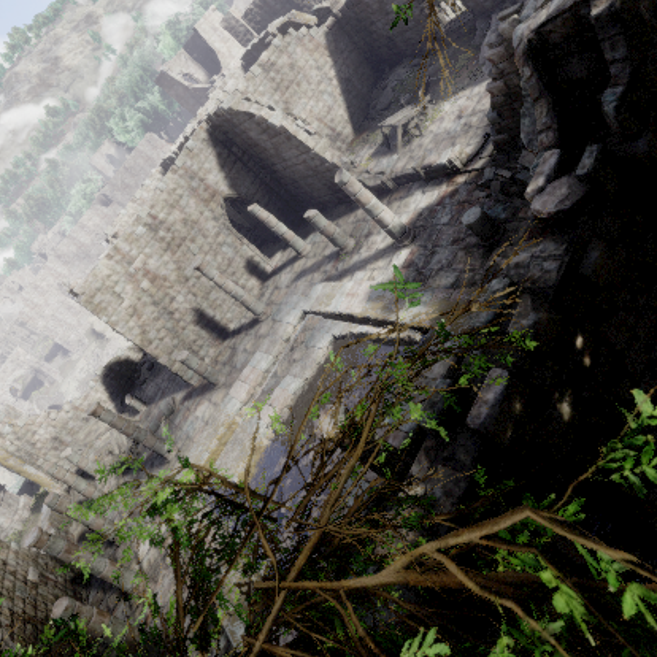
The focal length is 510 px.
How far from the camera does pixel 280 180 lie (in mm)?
24158

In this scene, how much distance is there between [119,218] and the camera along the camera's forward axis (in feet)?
98.3

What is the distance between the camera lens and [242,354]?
2179cm

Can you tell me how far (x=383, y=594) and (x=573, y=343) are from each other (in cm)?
504

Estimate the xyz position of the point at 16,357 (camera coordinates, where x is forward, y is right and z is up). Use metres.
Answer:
(61.78, -40.39, -3.91)

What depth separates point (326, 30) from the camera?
25620 mm

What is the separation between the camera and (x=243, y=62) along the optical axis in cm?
3275

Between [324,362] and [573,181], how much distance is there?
12076 millimetres

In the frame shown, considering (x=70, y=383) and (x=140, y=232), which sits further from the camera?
(x=70, y=383)

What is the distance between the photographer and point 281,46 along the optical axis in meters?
24.5

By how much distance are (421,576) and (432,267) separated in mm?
14663

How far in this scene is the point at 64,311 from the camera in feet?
211

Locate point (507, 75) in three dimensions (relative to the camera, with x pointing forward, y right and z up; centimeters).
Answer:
(1267, 438, 630)

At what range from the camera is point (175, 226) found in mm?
22550

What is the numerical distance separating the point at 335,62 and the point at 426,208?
13.7m

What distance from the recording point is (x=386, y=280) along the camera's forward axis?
1674 cm

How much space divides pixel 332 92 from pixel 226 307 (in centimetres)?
1285

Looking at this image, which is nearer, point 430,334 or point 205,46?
point 430,334

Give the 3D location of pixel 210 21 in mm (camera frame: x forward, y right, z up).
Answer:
(40159, -10076, 26480)

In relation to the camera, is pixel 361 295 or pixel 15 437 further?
pixel 15 437

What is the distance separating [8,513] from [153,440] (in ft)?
83.7

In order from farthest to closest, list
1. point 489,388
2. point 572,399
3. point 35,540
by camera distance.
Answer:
1. point 35,540
2. point 572,399
3. point 489,388

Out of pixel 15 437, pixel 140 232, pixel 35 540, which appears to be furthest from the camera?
pixel 15 437
